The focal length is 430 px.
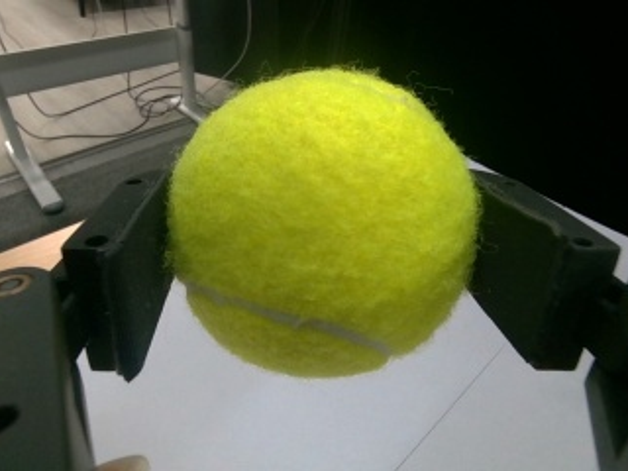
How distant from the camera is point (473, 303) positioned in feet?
1.378

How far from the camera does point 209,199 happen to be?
0.087m

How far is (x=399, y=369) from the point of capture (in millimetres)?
352

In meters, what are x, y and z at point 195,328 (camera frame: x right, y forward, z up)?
(-0.101, 0.355, -0.079)

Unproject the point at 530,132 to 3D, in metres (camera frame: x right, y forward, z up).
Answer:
(0.565, 1.144, 0.270)

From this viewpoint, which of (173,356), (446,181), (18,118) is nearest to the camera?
(446,181)

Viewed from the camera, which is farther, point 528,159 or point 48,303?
point 528,159

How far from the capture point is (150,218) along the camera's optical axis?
0.090 meters

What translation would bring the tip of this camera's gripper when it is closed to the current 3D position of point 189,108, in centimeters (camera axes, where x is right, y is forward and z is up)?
(-60.4, 192.2, 61.0)

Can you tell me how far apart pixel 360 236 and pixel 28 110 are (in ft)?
7.810

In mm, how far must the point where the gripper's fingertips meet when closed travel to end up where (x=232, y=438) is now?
241

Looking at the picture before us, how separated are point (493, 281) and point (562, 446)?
0.985 ft

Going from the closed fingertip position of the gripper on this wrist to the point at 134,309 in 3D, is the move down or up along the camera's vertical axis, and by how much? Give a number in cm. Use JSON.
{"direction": "down", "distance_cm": 1.9}

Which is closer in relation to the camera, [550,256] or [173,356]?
[550,256]

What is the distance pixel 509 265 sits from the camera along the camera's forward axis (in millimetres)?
94

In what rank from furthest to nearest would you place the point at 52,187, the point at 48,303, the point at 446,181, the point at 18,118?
1. the point at 18,118
2. the point at 52,187
3. the point at 446,181
4. the point at 48,303

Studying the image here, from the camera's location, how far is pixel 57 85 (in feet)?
5.138

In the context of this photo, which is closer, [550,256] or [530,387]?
[550,256]

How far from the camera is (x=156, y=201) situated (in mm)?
94

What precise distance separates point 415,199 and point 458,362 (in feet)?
1.057

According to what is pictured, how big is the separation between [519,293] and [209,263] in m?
0.065

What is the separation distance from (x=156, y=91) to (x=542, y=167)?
1.928 metres

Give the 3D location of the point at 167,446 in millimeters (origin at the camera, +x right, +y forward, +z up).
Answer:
(-99, 282, -143)

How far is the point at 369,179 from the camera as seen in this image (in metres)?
0.081

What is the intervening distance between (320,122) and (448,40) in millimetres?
1365

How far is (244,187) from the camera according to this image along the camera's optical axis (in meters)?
0.083

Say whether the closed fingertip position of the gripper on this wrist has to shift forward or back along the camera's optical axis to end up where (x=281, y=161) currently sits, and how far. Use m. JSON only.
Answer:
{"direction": "back", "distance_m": 0.027}
